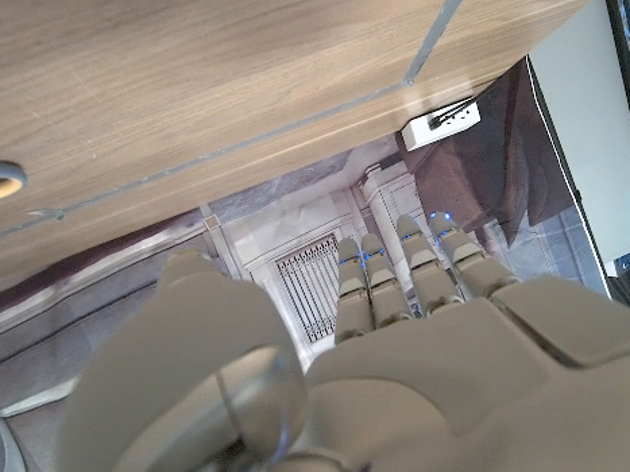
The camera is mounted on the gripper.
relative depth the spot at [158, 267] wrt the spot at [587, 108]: -23 inches
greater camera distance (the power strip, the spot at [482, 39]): the power strip
